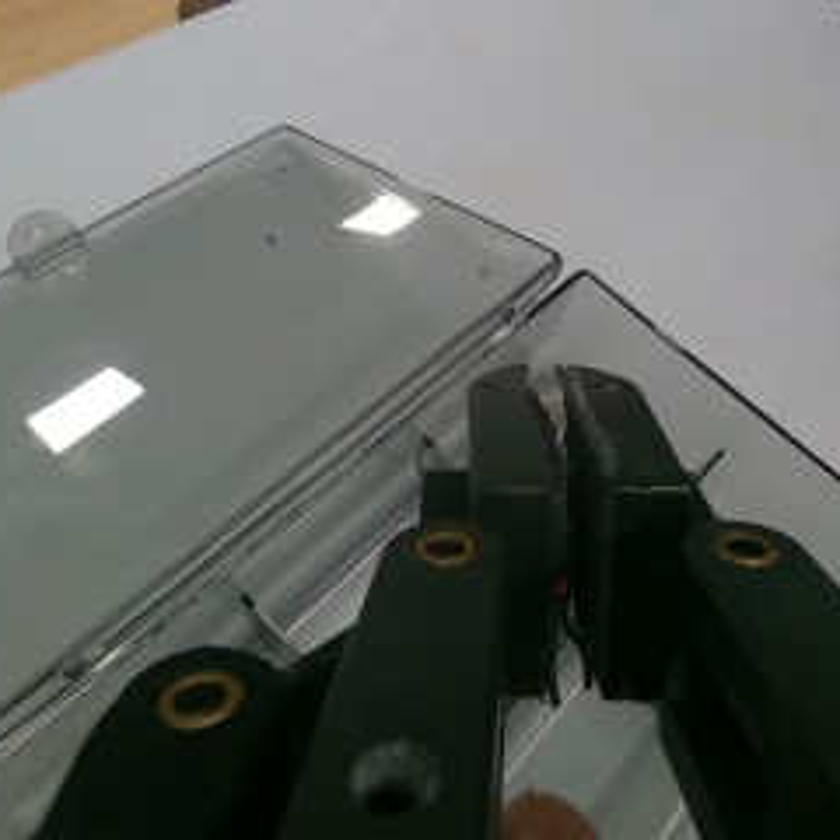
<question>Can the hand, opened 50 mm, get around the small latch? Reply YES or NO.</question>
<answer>YES</answer>
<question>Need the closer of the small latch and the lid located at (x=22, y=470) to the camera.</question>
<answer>the lid</answer>
